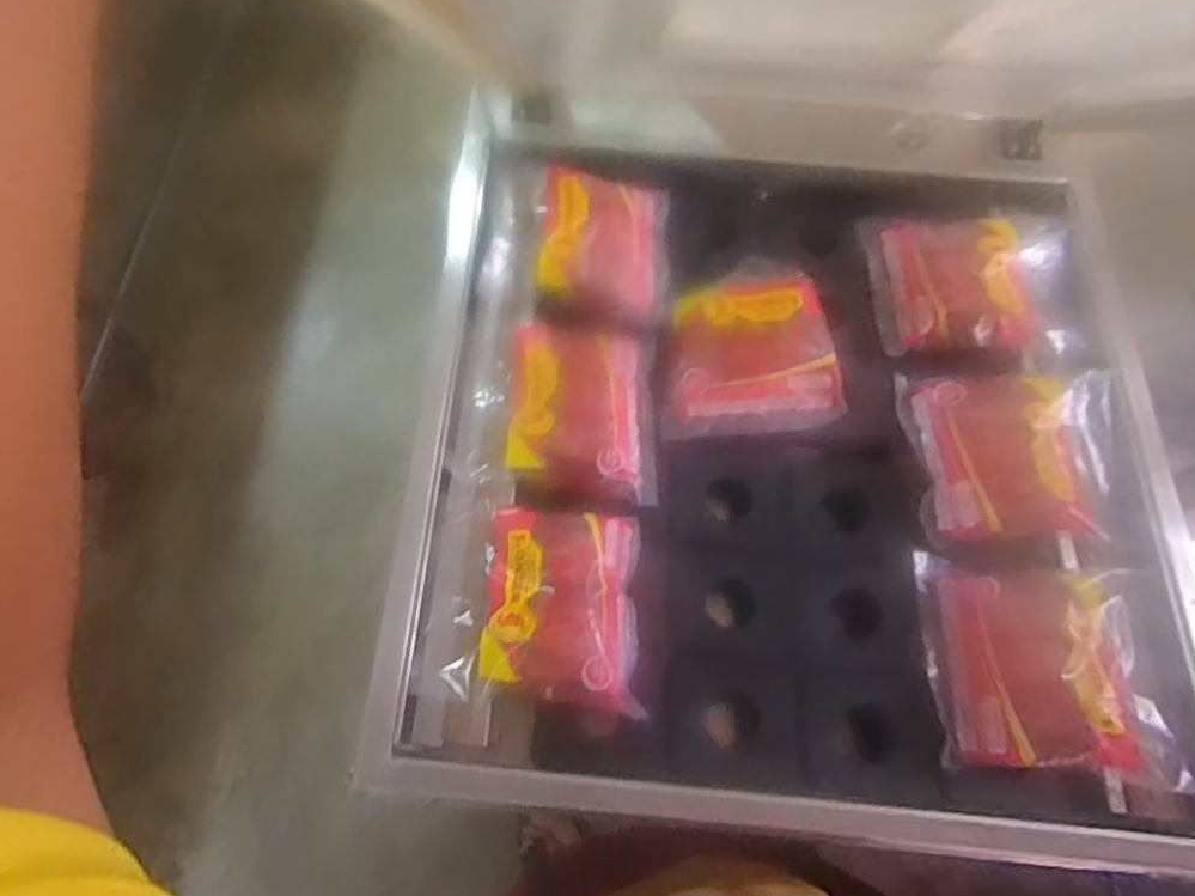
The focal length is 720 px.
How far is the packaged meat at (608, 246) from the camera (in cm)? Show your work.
Endpoints: (595, 174), (595, 315)
Actual size ≈ 12.0 cm
Size in pixels = 315 - 174 = 141 px
Distance from the camera = focal length × actual size / size in pixels = 720 × 12.0 / 141 = 61.3 cm
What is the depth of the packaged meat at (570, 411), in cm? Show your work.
Endpoints: (580, 329), (580, 500)
Actual size ≈ 13.5 cm
Size in pixels = 500 - 329 = 171 px
Distance from the camera = focal length × actual size / size in pixels = 720 × 13.5 / 171 = 56.8 cm
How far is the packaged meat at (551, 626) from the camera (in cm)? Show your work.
Endpoints: (561, 512), (561, 704)
Actual size ≈ 13.7 cm
Size in pixels = 704 - 512 = 192 px
Distance from the camera = focal length × actual size / size in pixels = 720 × 13.7 / 192 = 51.4 cm
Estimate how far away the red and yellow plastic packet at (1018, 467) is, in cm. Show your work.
Endpoints: (902, 425), (1110, 425)
Actual size ≈ 15.8 cm
Size in pixels = 1110 - 902 = 208 px
Distance from the camera = focal length × actual size / size in pixels = 720 × 15.8 / 208 = 54.7 cm
